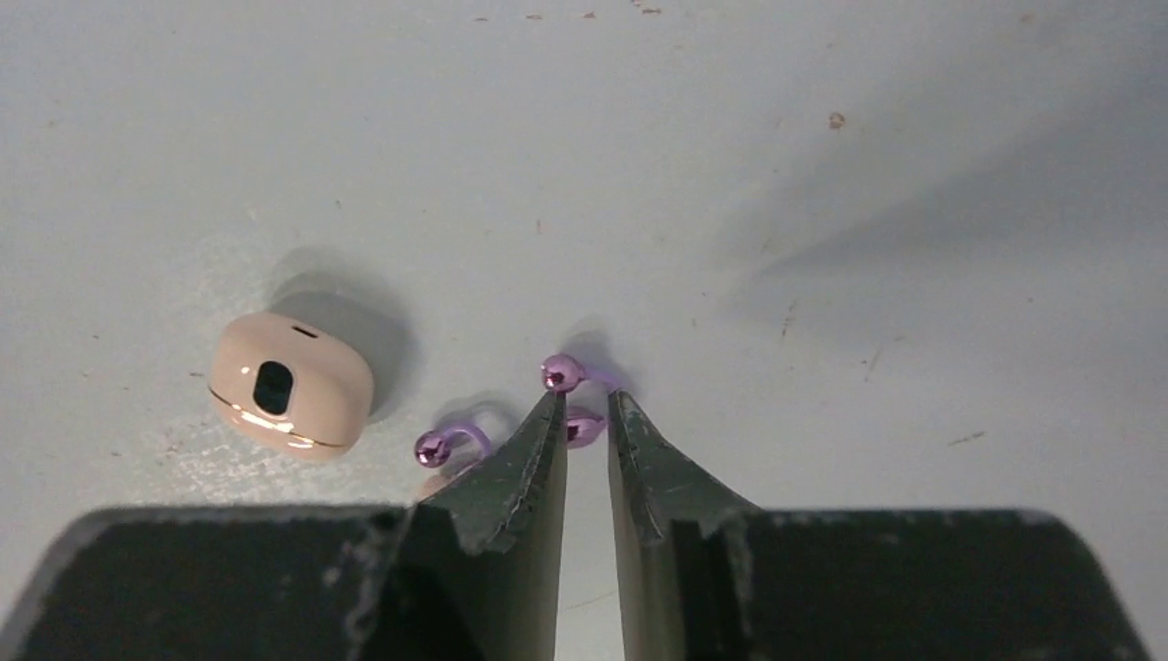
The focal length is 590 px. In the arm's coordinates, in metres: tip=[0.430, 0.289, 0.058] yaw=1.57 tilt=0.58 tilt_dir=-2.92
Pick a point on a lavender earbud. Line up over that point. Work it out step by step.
Lavender earbud: pixel (565, 372)
Spot straight below the gripper: (605, 345)
Offset right in the image ≈ -0.013 m
Offset up in the image ≈ -0.009 m
Image right, in the arm's axes = (cos(yaw), sin(yaw)) = (cos(1.57), sin(1.57)) = (0.001, 1.000)
Image up, in the arm's axes = (-sin(yaw), cos(yaw)) = (-1.000, 0.001)
Move = offset right × image right + offset up × image up = -0.013 × (0.001, 1.000) + (-0.009) × (-1.000, 0.001) = (0.009, -0.013) m
Target = tip + move = (0.430, 0.289) + (0.009, -0.013) = (0.439, 0.276) m
Length of the move = √(0.009² + (-0.013)²) = 0.016 m
Lined up to begin with (within 0.02 m)? 0.016 < 0.02, so yes
